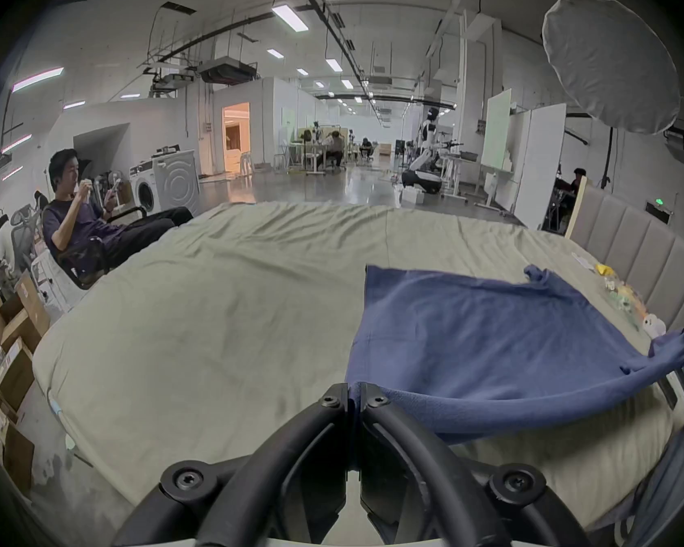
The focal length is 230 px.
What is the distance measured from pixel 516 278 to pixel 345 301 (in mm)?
465

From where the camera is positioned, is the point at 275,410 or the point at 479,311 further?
the point at 479,311

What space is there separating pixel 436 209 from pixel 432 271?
107.01 inches

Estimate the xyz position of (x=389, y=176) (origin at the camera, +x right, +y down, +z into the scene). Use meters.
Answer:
(1.013, -2.123, 4.722)

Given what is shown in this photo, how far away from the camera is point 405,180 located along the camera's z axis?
3698 millimetres

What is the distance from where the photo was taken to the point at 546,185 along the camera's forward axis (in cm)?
191.2

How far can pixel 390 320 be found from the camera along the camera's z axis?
364 millimetres

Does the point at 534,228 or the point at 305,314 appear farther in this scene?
the point at 534,228

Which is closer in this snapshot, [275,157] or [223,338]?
[223,338]

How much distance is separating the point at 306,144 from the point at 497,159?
4.384 metres

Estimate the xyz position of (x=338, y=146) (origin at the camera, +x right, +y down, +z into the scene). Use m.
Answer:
(-0.124, -3.144, 5.213)

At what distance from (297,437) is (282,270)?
1.525ft

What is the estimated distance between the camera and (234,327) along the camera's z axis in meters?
0.357

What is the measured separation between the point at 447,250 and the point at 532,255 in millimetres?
375

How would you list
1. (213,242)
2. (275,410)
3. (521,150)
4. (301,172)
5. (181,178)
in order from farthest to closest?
(301,172), (521,150), (181,178), (213,242), (275,410)

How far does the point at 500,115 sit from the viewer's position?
8.856ft

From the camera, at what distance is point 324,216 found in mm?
850

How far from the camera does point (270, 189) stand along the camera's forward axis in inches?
150.37

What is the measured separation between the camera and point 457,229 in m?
0.785

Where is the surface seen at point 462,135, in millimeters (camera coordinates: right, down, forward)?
(2639, -3153, 4154)

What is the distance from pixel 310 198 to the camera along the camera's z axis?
322.0 cm

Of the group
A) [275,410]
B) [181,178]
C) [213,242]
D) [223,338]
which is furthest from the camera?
[181,178]

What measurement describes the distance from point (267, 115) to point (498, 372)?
23.692 ft
